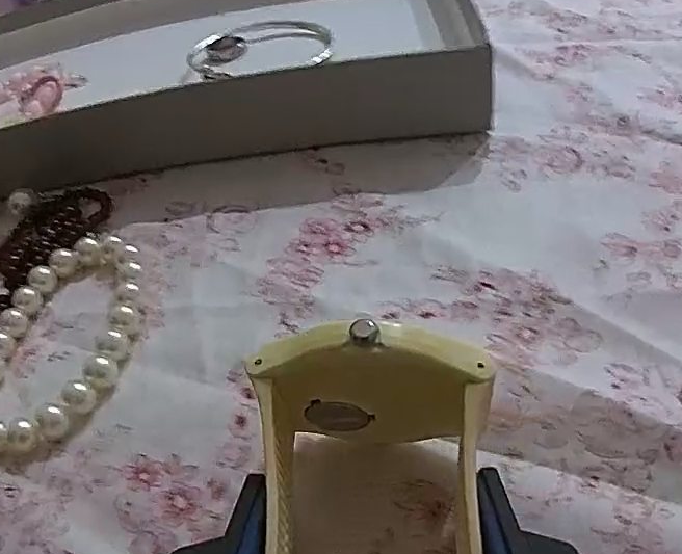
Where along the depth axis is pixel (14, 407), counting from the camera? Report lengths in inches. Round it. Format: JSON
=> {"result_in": 6}
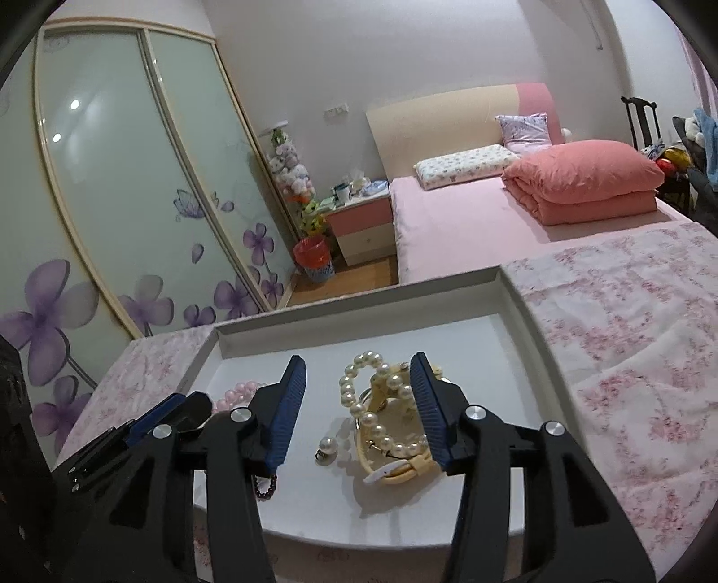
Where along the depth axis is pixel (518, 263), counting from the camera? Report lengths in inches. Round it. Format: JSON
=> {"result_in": 11}
